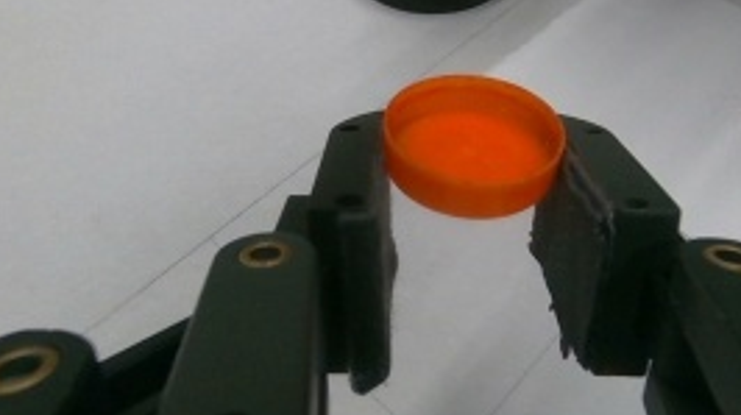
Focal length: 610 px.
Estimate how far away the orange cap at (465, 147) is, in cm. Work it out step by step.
Actual size ≈ 3.2 cm
Opposite edges: (385, 147), (564, 147)
Size in pixels = 564 - 385 = 179 px
Distance = focal length * actual size / size in pixels = 610 * 3.2 / 179 = 10.9 cm
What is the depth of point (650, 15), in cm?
23.3
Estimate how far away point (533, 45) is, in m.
0.222
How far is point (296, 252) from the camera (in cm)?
7.9
